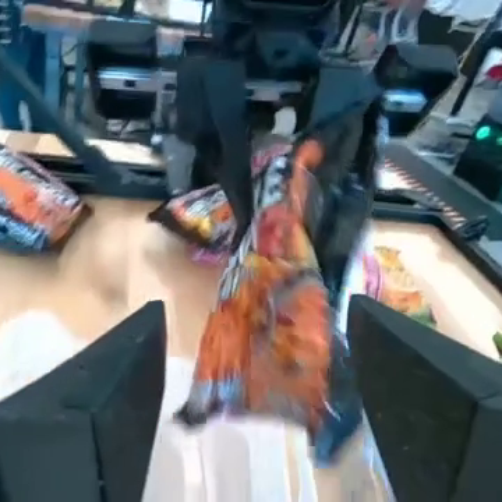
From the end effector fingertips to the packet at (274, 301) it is 3.2 cm.
